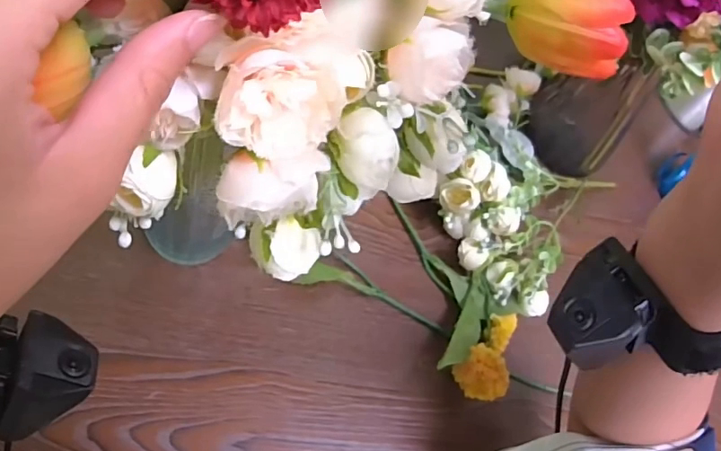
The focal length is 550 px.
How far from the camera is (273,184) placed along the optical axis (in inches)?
6.15

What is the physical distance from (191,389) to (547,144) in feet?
1.348

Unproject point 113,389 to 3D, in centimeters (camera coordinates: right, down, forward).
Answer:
(-15.7, 10.7, 32.0)

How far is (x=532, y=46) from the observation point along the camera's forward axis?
7.36 inches

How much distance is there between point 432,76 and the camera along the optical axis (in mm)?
183

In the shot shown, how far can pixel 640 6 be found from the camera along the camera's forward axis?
11.52 inches

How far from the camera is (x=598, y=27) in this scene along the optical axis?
0.566 ft

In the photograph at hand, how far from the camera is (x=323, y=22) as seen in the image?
16.3cm

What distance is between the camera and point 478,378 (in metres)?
0.371

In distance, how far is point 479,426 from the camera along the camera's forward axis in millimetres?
393

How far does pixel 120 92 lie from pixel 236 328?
0.273 meters

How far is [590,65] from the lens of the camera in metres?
0.189

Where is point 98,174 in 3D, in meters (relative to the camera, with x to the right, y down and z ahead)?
(-0.058, -0.012, 0.114)

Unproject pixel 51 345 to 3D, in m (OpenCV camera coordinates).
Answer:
(-0.101, 0.040, 0.158)

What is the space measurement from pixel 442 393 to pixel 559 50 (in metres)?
0.284

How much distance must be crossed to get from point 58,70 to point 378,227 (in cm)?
34.2
